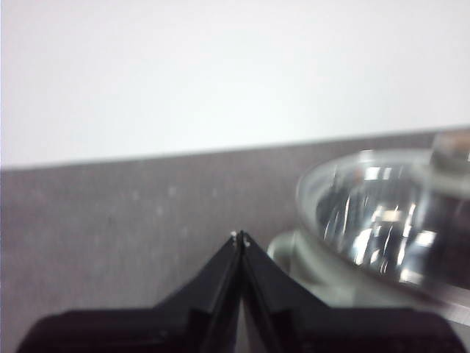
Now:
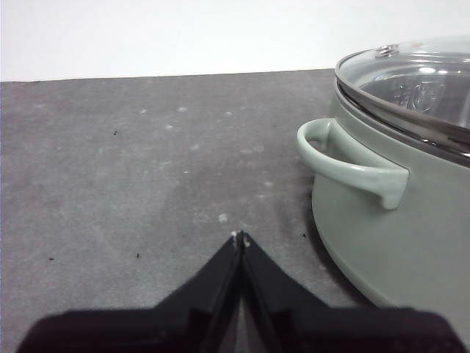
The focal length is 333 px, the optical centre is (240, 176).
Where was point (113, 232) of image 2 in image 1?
hidden
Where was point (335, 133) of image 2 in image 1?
[299, 247]
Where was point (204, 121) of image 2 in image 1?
[192, 204]
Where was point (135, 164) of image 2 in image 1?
[129, 253]
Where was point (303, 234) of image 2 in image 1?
hidden
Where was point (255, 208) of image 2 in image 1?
hidden
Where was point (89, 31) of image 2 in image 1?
[86, 121]
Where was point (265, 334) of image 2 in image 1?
on the gripper
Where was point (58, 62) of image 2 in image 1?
[56, 149]
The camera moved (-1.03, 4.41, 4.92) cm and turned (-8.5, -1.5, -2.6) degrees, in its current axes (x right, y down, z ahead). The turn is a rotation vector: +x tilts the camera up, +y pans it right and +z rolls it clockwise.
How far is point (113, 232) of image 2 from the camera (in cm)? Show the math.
Same point in image 1: hidden, so can't triangulate
Depth by eye ≈ 30.9 cm
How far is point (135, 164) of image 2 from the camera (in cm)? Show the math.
Same point in image 1: (129, 253)
Lens distortion: small
With the camera's turn undone = (129, 253) rotated by (8.5, 1.5, 2.6) degrees = (139, 197)
Shift in y = 197 - 164 = 33 px
Pixels from centre = 197 - 176 = 21 px
Depth = (focal length × move down - pixels from centre × move ahead) / shift = (333 × 4.41 - 21 × 4.92) / 33 = (1468.53 - 103.32) / 33 = 1365.21 / 33 = 41.4 cm
